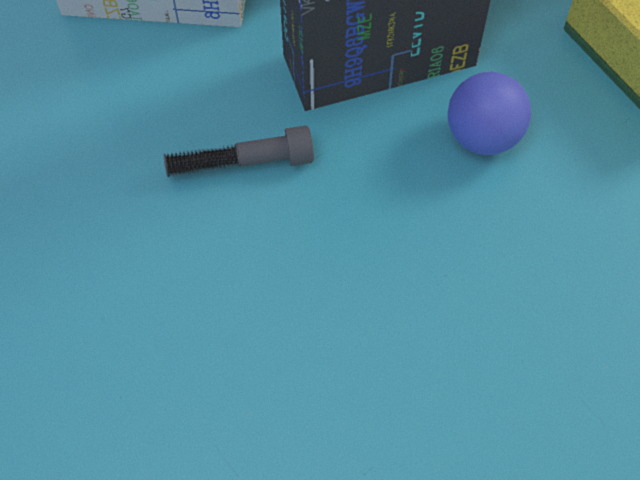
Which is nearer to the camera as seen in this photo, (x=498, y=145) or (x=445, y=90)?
(x=498, y=145)

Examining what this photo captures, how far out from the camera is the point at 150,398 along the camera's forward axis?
16.48 inches

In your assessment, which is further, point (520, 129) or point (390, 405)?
point (520, 129)

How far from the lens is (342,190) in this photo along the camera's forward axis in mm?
468

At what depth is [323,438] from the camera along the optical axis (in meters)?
0.410

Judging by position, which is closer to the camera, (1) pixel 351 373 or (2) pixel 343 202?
(1) pixel 351 373

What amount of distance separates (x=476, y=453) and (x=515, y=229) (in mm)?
111

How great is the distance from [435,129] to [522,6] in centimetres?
9.6

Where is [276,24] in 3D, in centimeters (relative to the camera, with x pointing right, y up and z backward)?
(-2.3, 11.6, -51.7)

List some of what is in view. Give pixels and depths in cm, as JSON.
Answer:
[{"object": "bolt", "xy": [248, 153], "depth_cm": 46.2}]

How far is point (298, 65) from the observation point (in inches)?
18.49

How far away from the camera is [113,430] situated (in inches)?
16.22

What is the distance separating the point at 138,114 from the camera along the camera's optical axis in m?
0.490

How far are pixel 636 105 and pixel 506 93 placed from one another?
86 millimetres

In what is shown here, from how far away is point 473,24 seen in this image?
471 millimetres

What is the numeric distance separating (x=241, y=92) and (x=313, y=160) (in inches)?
2.34

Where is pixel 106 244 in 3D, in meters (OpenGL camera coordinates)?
(-0.101, -0.002, -0.455)

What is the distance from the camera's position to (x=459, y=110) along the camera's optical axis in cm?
45.3
